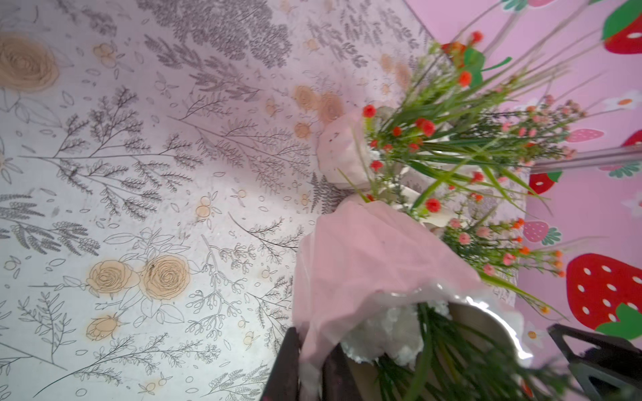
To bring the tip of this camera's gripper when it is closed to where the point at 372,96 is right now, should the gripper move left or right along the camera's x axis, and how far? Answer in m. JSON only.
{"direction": "right", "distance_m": 0.089}

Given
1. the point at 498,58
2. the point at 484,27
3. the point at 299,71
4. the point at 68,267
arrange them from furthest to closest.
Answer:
the point at 498,58 > the point at 484,27 > the point at 299,71 > the point at 68,267

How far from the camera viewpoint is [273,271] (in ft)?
0.852

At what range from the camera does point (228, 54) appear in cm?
23.4

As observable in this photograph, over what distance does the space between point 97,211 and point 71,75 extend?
0.331ft

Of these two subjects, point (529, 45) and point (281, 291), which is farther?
point (529, 45)

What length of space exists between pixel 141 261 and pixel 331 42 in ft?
1.063

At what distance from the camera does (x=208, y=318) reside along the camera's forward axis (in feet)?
0.737

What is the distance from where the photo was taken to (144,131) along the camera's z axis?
198 millimetres

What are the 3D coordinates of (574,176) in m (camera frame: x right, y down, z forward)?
(0.748, -0.086, 0.642)

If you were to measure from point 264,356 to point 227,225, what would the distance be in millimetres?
145

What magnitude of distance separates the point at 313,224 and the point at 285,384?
0.224 meters

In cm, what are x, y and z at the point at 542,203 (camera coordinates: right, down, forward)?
(69.2, -1.4, 67.7)

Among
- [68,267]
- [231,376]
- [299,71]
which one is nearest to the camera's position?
[68,267]

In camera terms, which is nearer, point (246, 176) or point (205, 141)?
point (205, 141)

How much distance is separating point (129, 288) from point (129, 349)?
5.0 centimetres

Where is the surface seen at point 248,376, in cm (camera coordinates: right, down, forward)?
(-7.1, 17.2, 24.5)

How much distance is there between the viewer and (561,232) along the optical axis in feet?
2.059

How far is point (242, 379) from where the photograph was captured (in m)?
0.242

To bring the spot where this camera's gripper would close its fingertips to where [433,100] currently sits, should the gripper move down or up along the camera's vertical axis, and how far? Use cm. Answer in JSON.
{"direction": "up", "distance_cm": 12.7}

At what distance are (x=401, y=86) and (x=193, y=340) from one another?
1.427 feet

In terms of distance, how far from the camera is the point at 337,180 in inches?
11.31

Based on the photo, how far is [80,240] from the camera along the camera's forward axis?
177mm

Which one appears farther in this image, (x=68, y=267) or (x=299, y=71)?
(x=299, y=71)

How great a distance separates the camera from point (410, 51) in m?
0.386

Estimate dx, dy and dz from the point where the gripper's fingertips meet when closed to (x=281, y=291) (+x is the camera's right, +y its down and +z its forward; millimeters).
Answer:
(-38, 41, 169)

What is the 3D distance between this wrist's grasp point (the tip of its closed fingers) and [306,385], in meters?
0.024
